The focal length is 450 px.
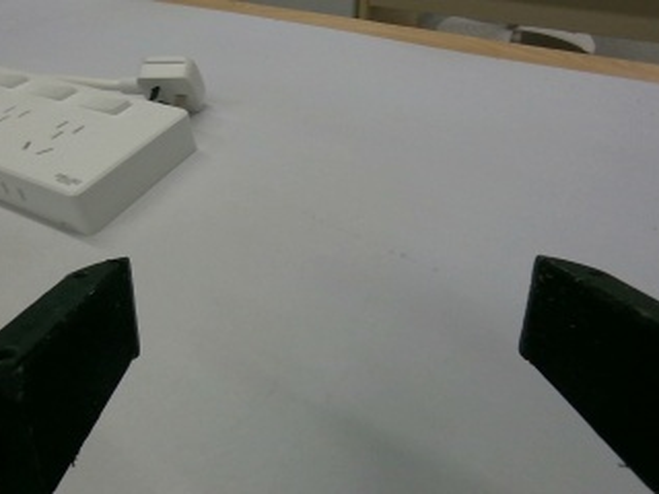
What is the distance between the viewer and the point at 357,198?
226 millimetres

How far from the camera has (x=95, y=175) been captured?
19.7 centimetres

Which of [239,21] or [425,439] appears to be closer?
[425,439]

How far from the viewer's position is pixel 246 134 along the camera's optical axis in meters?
0.270

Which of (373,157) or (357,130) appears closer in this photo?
(373,157)

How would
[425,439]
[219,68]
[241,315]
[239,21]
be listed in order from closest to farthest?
1. [425,439]
2. [241,315]
3. [219,68]
4. [239,21]

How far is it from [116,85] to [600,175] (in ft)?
0.939

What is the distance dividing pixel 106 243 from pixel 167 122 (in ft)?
0.244

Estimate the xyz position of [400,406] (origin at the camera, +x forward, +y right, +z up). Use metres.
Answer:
(0.149, 0.023, -0.052)

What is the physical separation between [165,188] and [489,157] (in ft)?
0.578

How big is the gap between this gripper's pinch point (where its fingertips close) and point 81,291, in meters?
0.057

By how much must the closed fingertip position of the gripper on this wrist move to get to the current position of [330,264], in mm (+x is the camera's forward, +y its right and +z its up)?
(81, 1, -1)

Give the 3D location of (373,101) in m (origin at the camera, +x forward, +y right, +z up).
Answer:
(0.299, 0.029, 0.096)

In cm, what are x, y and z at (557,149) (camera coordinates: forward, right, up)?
(25.9, 12.5, 5.4)

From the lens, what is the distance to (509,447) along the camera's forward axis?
0.140 m

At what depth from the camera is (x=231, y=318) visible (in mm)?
172

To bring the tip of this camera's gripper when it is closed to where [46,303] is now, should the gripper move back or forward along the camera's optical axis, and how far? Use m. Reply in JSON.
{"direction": "back", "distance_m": 0.043}

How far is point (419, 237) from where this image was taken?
0.677 feet

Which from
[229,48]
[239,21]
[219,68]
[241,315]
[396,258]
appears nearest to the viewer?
[241,315]

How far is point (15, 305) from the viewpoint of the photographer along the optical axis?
0.173 m

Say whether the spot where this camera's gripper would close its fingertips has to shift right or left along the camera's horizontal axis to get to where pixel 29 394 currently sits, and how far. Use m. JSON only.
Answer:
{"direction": "left", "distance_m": 0.039}

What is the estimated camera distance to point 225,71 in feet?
1.104

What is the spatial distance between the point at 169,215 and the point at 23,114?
0.114 metres

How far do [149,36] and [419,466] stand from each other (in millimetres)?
414

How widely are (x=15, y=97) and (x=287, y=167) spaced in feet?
0.563

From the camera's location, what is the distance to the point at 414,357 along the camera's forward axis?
0.162 m
